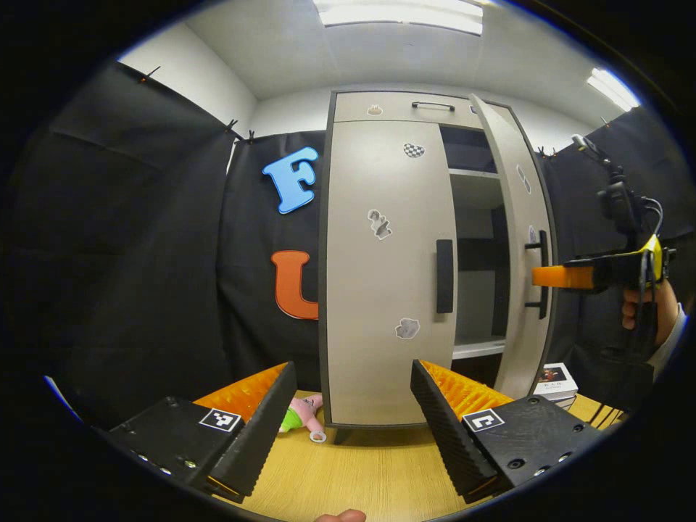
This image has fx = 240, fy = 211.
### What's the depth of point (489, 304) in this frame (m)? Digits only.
0.617

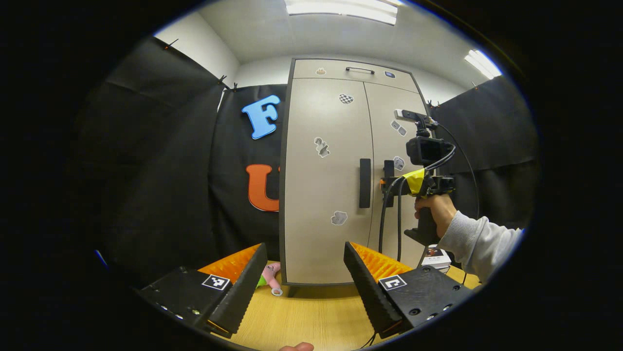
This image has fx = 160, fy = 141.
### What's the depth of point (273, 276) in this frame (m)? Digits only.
0.524

